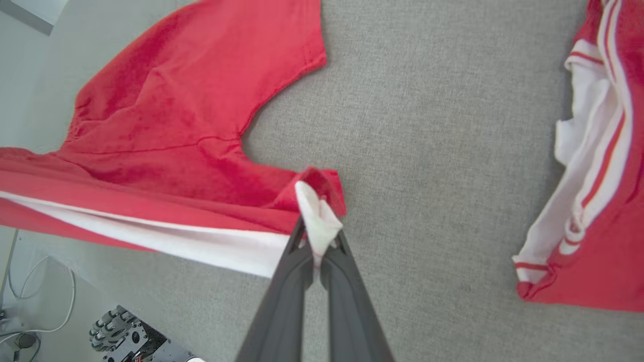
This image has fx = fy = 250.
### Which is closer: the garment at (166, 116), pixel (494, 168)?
Pixel (494, 168)

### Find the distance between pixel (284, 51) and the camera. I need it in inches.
8.6 inches

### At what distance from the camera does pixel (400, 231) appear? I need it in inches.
6.8 inches

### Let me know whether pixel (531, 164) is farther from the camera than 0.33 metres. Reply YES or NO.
NO

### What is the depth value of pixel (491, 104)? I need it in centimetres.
16.7 centimetres

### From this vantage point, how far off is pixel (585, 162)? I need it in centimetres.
12.8 centimetres

